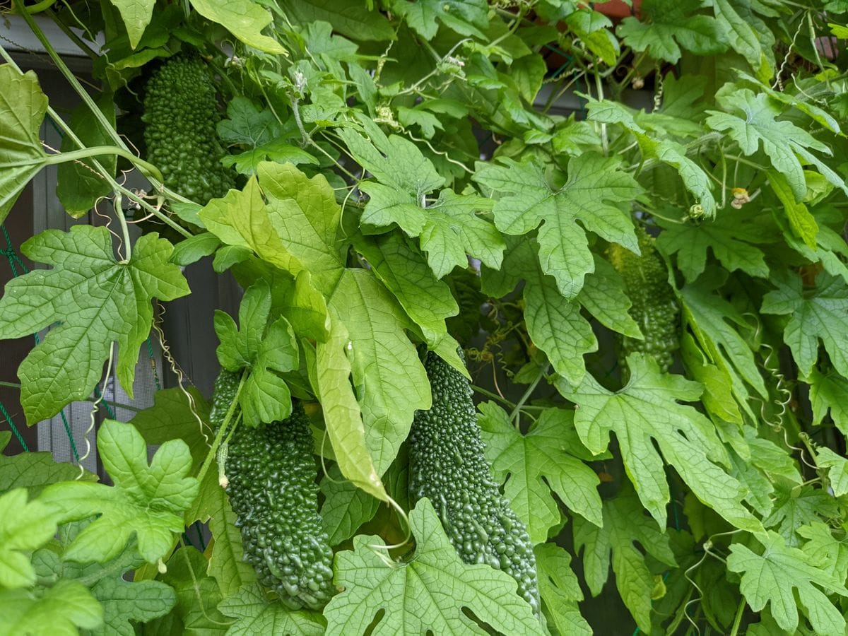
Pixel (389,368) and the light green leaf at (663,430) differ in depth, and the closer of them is pixel (389,368).
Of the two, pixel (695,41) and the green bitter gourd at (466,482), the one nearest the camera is the green bitter gourd at (466,482).
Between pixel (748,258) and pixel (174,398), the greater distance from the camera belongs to pixel (748,258).
